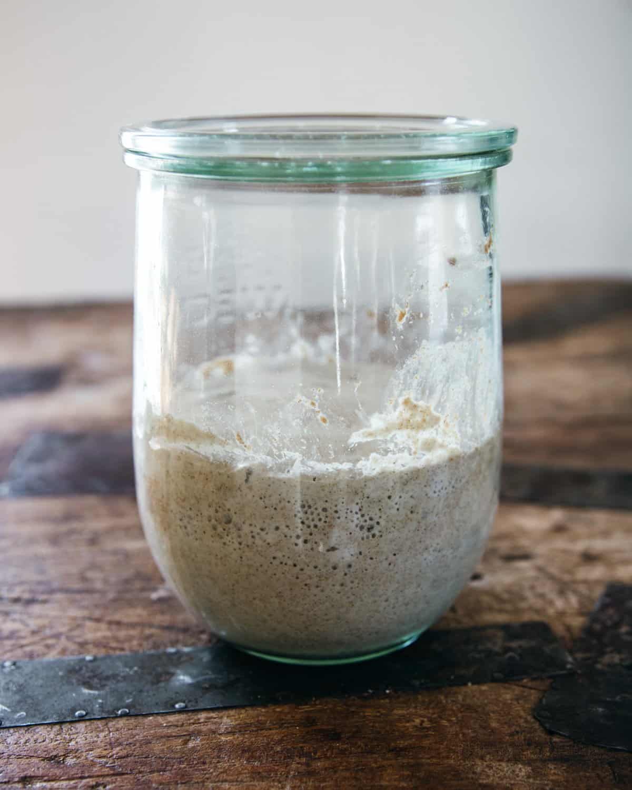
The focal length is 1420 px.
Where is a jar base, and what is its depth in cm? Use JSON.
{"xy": [333, 660], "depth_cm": 41.6}
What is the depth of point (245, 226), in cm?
39.3
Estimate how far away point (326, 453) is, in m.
0.384
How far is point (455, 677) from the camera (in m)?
0.418
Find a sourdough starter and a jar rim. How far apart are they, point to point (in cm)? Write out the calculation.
Sourdough starter: pixel (319, 504), depth ≈ 38.4 cm
Jar rim: pixel (319, 146), depth ≈ 36.6 cm
Gap in the image plane ≈ 9.4 cm
Depth gap = 38.4 − 36.6 = 1.8 cm
Distance = √(gap in the image plane² + depth gap²) = √(9.4² + 1.8²) = 9.6 cm
